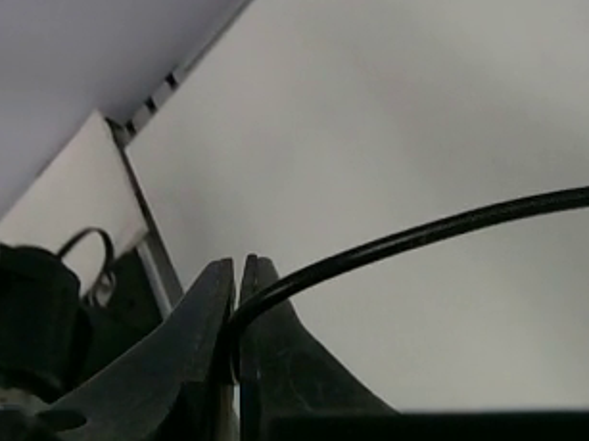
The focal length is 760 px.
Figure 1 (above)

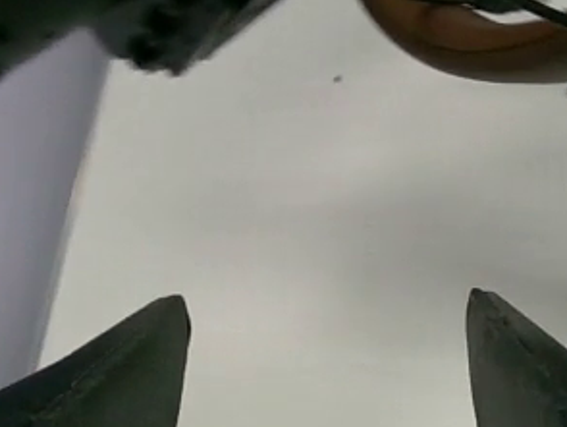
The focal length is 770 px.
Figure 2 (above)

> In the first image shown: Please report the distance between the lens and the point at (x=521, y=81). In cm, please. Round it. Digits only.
42
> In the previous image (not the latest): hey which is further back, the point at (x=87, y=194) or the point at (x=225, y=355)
point at (x=87, y=194)
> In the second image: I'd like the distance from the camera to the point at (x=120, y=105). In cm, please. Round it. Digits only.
66
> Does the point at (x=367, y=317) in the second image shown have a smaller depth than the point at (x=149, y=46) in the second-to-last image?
yep
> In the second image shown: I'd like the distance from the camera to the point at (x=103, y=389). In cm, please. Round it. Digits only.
10
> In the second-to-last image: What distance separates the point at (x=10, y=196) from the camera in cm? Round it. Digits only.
76
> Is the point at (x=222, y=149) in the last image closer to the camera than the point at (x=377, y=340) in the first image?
nope
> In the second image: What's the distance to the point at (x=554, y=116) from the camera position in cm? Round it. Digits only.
35
